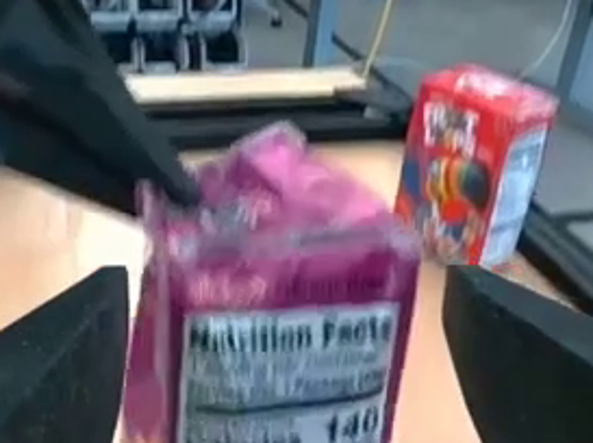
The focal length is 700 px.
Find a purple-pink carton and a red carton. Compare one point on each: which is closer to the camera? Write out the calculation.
Purple-pink carton: at (279, 281), depth ≈ 10.5 cm
Red carton: at (481, 118), depth ≈ 40.9 cm
Depths: 10.5 < 40.9
Answer: purple-pink carton
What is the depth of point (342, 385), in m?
0.11
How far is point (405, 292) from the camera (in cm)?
11.0
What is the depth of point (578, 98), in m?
2.96
